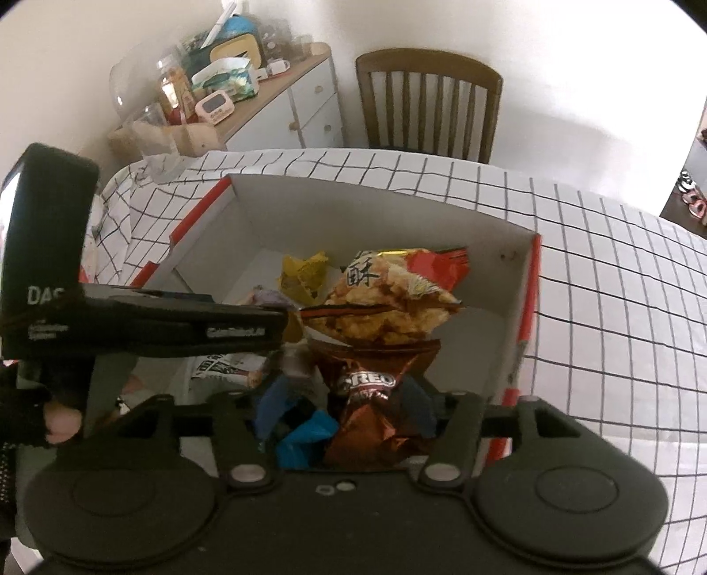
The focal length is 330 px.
1. What distance is the point at (406, 313) from the camera at in cm? Answer in JSON.
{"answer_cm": 18.6}
2. Find a crumpled brown foil cookie packet and give the pixel. Answer in JSON.
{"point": [376, 398]}
